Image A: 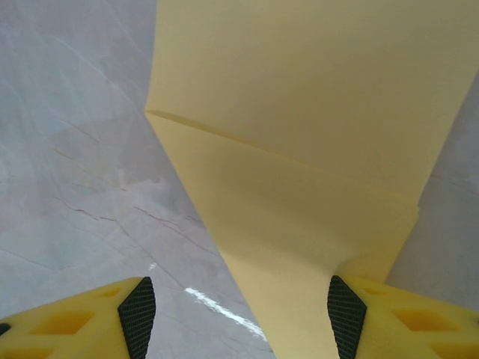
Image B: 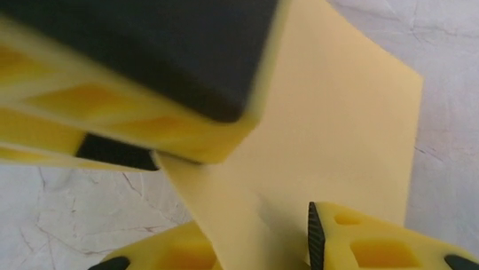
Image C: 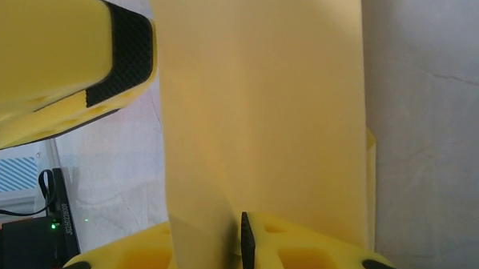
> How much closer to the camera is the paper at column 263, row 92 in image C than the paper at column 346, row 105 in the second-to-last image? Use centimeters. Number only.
5.4
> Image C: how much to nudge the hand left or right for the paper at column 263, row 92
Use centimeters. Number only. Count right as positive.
+1.3
